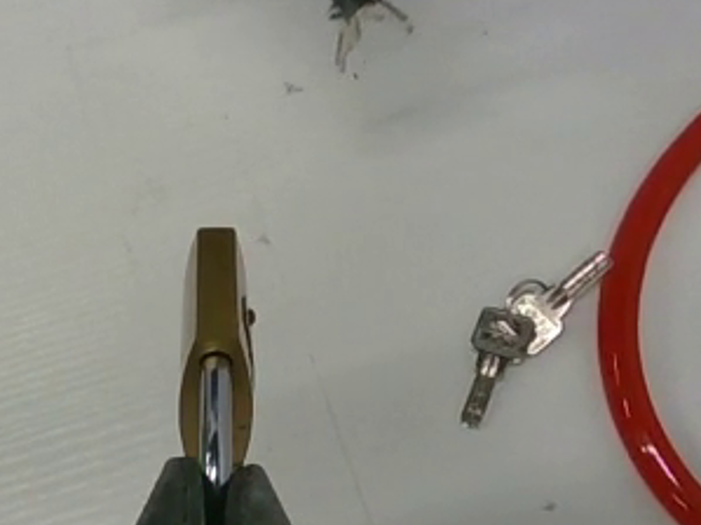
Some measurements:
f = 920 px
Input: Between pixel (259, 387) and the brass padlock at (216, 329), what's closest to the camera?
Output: brass padlock at (216, 329)
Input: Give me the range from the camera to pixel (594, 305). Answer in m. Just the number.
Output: 0.320
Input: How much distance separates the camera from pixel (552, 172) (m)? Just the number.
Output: 0.339
